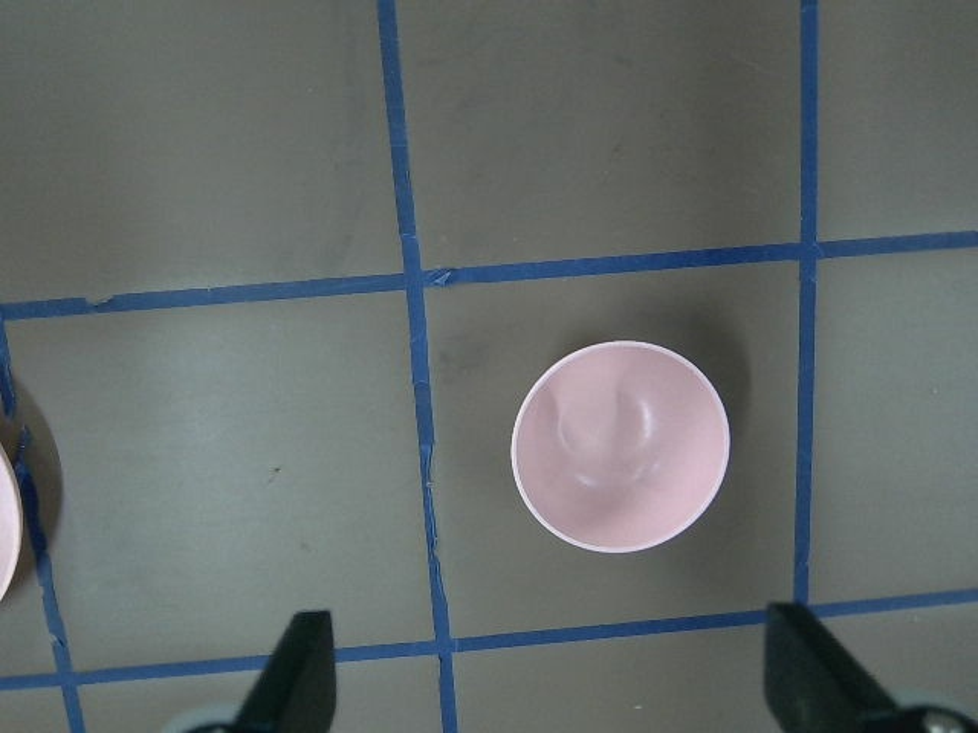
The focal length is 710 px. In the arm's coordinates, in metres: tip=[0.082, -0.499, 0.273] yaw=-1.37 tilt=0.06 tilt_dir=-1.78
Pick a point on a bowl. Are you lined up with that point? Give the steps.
Bowl: pixel (619, 451)
Where the gripper would land: (492, 407)
Gap right in the image ≈ 0.077 m
Gap up in the image ≈ -0.029 m
Image right, in the arm's axes = (cos(yaw), sin(yaw)) = (cos(-1.37), sin(-1.37)) = (0.199, -0.980)
Image up, in the arm's axes = (-sin(yaw), cos(yaw)) = (0.980, 0.199)
Move = gap right × image right + gap up × image up = 0.077 × (0.199, -0.980) + (-0.029) × (0.980, 0.199) = (-0.013, -0.081) m
Target = tip + move = (0.082, -0.499) + (-0.013, -0.081) = (0.069, -0.580) m
Distance to move = √((-0.013)² + (-0.081)²) = 0.082 m
Lined up (within 0.02 m)? 0.082 ≥ 0.02, so no
